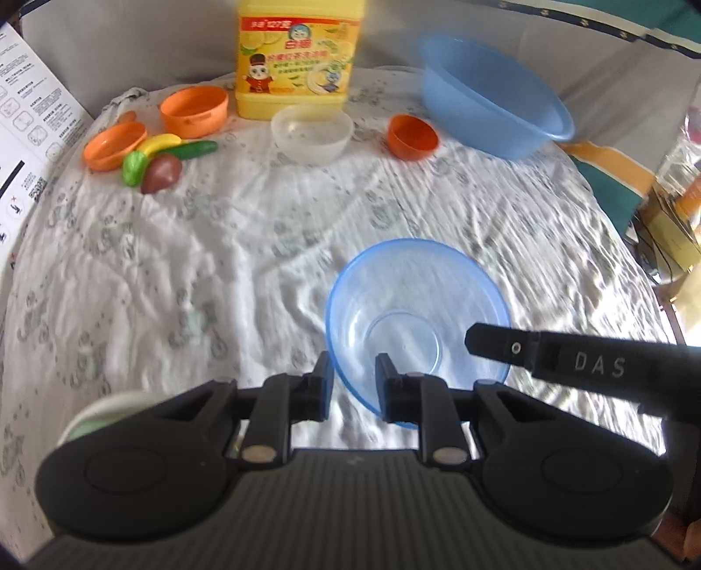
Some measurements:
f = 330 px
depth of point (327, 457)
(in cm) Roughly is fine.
6
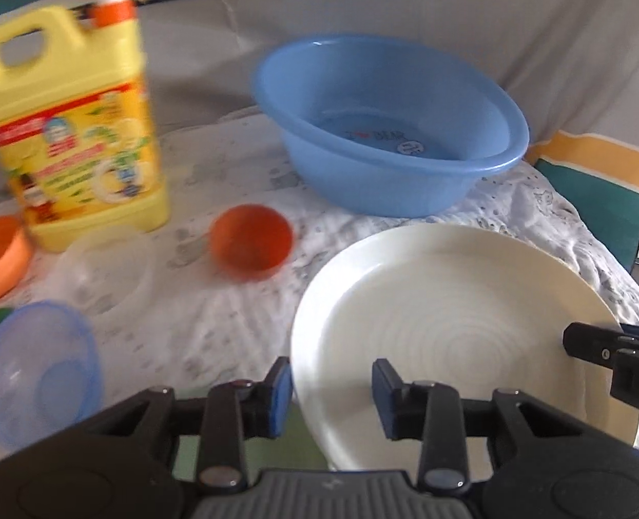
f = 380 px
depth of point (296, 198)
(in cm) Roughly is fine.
36
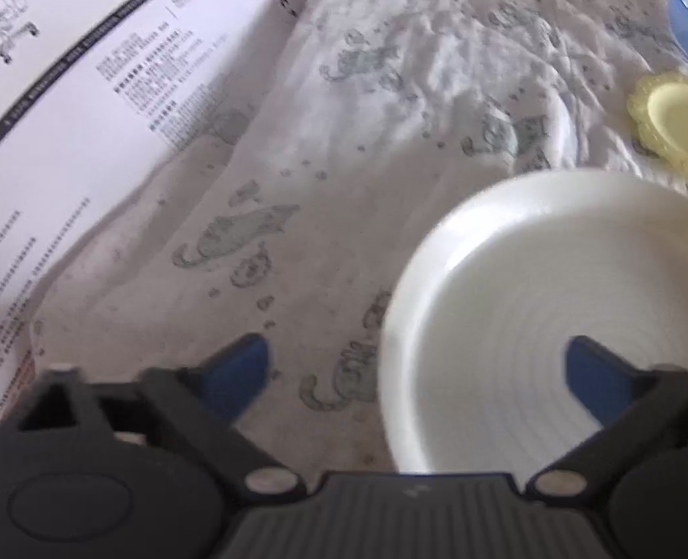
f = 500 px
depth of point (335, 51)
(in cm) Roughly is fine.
28
